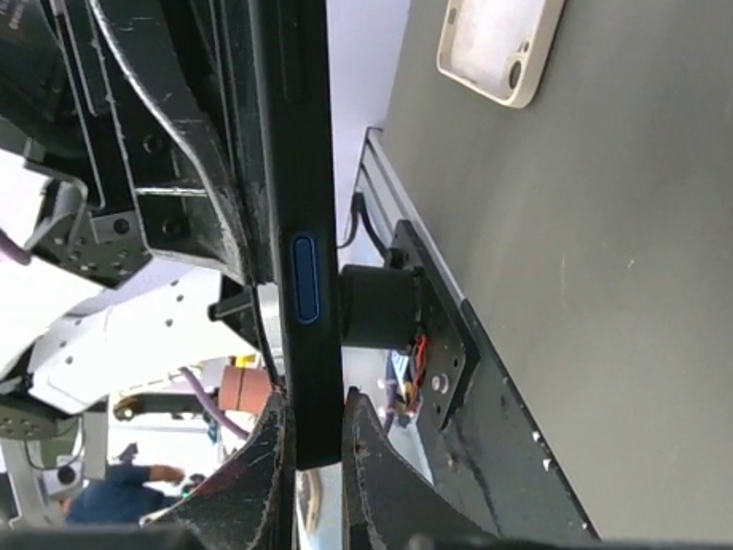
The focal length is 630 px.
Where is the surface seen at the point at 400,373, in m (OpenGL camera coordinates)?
(0.028, -0.082, -0.514)

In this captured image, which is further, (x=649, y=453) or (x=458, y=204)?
(x=458, y=204)

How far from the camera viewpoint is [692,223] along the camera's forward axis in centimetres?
23.3

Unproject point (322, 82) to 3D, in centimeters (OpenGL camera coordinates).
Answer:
(-0.7, 3.2, -10.8)

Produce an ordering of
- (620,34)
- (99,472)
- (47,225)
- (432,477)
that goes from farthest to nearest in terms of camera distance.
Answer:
(99,472) → (432,477) → (47,225) → (620,34)

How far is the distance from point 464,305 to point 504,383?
7.8 cm

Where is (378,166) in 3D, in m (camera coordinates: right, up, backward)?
(0.012, 0.115, -0.681)

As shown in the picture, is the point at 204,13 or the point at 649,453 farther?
the point at 649,453

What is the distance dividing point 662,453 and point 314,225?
0.185 meters

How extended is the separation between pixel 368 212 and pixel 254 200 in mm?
530

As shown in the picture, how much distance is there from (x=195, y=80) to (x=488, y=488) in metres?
0.270

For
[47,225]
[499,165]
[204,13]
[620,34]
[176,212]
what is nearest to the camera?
[204,13]

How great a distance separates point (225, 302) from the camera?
42.0 cm

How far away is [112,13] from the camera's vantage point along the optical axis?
0.202 meters

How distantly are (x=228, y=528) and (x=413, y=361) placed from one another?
0.409 metres

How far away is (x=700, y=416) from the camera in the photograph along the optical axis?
0.713 feet

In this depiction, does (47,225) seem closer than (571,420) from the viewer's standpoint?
No

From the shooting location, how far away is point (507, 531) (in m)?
0.327

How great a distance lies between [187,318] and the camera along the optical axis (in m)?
0.434

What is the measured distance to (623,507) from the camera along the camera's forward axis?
25.0cm

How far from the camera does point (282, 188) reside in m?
0.112

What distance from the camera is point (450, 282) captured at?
452 millimetres

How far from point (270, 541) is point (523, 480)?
0.930ft
